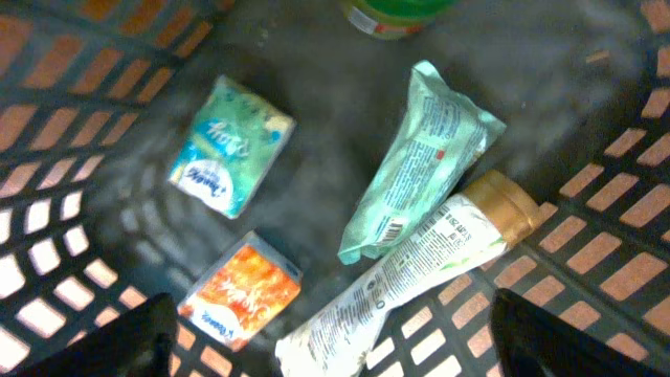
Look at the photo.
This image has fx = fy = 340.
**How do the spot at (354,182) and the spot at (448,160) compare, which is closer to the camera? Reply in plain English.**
I'd say the spot at (448,160).

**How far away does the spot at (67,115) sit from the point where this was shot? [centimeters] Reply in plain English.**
16.3 centimeters, roughly.

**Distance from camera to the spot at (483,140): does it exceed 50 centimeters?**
Nope

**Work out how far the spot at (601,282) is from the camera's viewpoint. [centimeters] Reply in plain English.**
Roughly 16.7 centimeters from the viewpoint.

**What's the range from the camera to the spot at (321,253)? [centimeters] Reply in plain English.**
Somewhere near 25.7 centimeters.

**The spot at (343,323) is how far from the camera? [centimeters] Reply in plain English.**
Maybe 22.2 centimeters.

